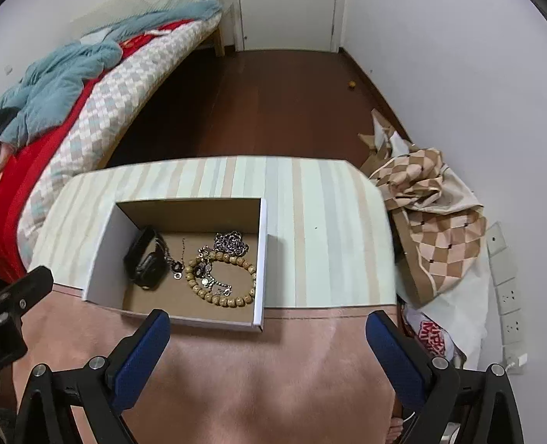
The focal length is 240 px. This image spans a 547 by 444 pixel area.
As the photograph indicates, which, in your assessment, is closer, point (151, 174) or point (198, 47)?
point (151, 174)

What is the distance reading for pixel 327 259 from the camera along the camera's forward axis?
267mm

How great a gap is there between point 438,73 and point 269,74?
1.138 m

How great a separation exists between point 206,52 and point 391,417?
2.482m

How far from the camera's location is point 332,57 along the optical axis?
5.516ft

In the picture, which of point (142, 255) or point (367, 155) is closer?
point (142, 255)

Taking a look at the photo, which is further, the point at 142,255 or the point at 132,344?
the point at 142,255

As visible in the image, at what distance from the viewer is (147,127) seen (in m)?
1.139

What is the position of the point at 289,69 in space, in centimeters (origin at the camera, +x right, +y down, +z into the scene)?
(11.9, -111.8, 148.4)

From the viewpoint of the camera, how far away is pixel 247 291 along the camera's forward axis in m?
0.247

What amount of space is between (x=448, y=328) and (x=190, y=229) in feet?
2.006

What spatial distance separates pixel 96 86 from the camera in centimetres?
51.3

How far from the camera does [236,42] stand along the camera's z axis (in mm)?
1683

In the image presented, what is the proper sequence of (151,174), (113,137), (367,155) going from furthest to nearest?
(367,155) → (113,137) → (151,174)

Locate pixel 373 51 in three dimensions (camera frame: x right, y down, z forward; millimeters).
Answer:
(647, -1126, 1157)

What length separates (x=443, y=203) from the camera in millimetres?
561

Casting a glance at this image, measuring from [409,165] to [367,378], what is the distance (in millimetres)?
548

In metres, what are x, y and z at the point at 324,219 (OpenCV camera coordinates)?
(0.063, -0.003, 0.293)

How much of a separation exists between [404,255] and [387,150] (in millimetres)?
342

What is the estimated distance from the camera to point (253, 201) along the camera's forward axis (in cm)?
23.1

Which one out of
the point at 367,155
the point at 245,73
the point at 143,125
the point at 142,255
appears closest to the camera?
the point at 142,255

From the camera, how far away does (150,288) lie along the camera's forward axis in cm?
24.7

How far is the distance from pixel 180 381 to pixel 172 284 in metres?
0.111
